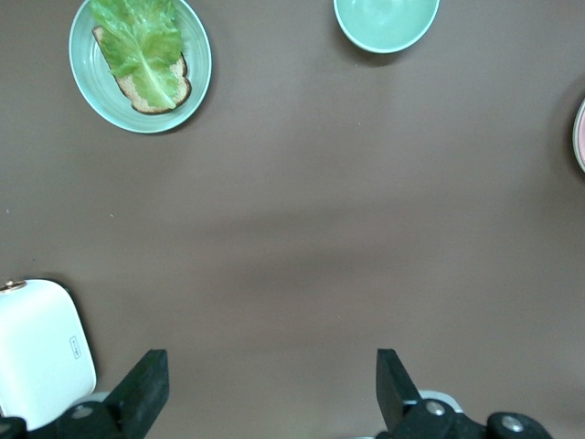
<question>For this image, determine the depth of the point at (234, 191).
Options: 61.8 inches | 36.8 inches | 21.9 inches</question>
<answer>21.9 inches</answer>
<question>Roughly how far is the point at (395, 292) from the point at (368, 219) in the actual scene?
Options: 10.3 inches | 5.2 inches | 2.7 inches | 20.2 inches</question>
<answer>5.2 inches</answer>
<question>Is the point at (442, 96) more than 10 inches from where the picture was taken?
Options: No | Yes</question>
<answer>Yes</answer>
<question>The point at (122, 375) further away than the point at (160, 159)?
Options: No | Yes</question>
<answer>Yes</answer>
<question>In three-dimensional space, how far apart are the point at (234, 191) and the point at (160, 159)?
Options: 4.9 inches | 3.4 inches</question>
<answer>4.9 inches</answer>
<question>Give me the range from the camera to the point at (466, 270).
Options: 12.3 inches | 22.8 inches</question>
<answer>22.8 inches</answer>
